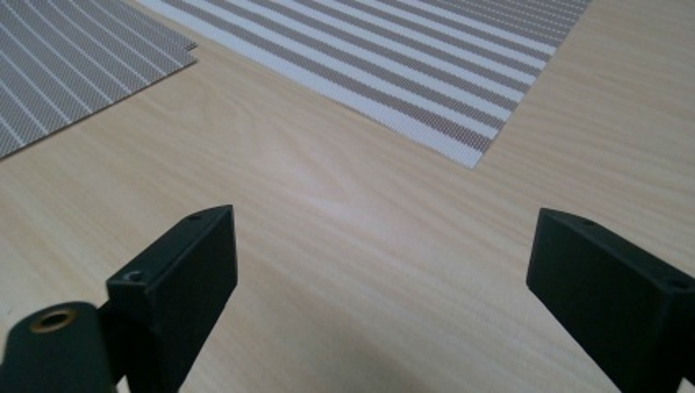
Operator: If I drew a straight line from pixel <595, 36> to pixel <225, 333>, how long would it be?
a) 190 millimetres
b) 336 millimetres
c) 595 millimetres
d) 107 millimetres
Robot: b) 336 millimetres
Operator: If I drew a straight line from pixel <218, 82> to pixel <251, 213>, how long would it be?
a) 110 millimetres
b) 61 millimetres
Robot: a) 110 millimetres
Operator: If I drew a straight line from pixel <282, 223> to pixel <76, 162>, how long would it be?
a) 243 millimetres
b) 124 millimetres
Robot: b) 124 millimetres
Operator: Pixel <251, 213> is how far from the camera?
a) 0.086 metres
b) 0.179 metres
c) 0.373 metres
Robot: b) 0.179 metres
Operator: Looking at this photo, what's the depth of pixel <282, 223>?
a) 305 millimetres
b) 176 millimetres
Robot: b) 176 millimetres
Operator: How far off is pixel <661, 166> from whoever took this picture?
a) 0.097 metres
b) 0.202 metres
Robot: b) 0.202 metres
